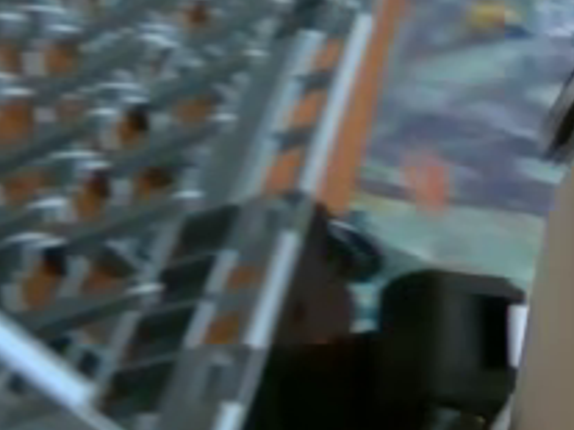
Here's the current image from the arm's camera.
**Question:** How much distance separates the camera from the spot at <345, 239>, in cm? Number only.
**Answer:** 62.7

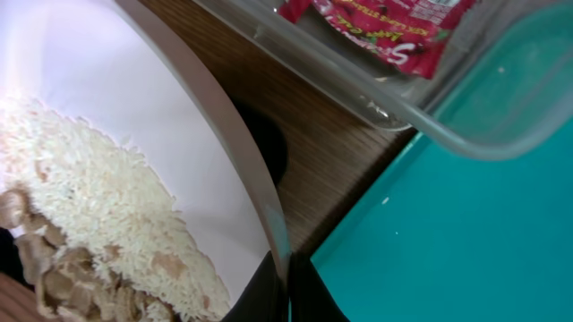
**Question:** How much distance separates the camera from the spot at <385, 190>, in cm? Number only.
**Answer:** 19.4

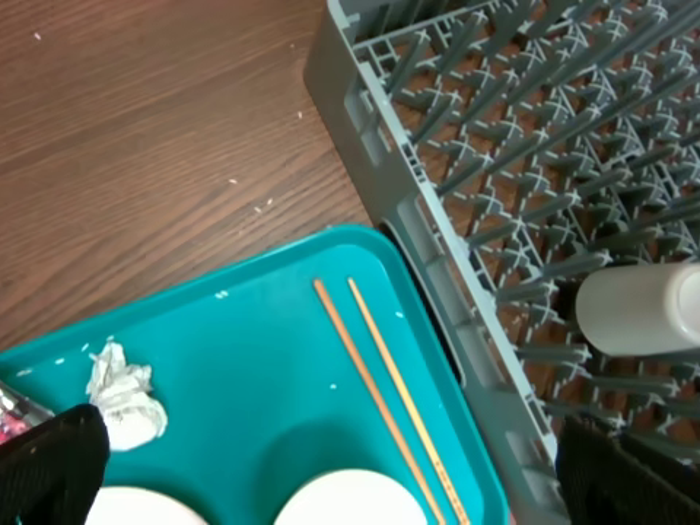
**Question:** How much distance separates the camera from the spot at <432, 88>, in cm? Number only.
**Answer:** 44.8

